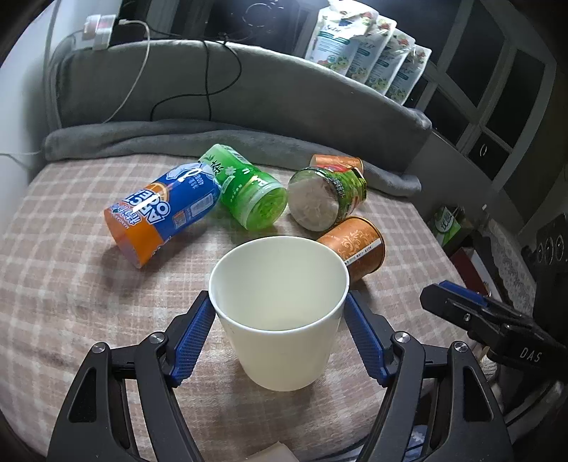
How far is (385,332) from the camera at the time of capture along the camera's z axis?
0.08m

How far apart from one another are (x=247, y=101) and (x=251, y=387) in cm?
38.6

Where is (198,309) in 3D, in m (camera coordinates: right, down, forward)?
(-0.039, 0.035, 0.096)

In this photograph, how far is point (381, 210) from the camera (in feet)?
1.29

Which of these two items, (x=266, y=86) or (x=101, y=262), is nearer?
(x=101, y=262)

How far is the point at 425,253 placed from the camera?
0.35 m

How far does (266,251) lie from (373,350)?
91 millimetres

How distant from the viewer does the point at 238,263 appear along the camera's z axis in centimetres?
13.5

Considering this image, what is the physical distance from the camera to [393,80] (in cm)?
40.4

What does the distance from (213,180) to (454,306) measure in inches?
9.37

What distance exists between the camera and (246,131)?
0.34 metres

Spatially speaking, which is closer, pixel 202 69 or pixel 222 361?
pixel 222 361

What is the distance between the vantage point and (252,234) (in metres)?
0.26

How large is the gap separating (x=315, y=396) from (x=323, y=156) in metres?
0.33

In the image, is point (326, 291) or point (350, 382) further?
point (350, 382)

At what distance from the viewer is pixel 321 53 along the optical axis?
0.35 metres

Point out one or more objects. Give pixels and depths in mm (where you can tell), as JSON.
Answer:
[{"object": "white paper cup", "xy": [280, 313], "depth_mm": 161}, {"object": "checked blanket", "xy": [53, 284]}]

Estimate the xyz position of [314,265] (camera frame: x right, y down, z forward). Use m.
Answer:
(0.022, 0.018, 0.139)
